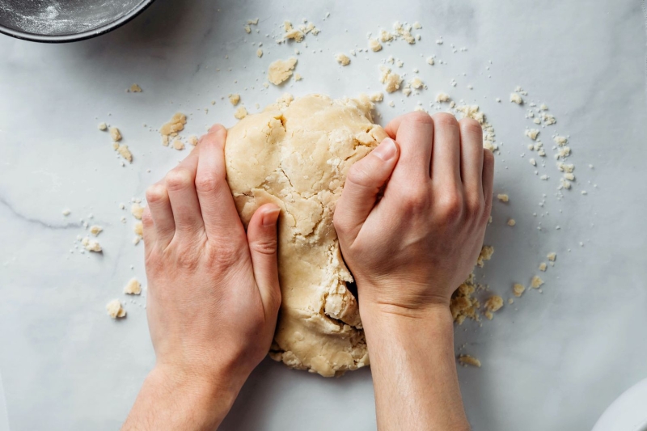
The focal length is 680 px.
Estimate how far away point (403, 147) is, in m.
0.498
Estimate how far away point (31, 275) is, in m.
0.581
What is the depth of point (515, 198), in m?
0.580
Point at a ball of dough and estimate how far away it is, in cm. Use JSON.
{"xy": [307, 233], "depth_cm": 50.5}
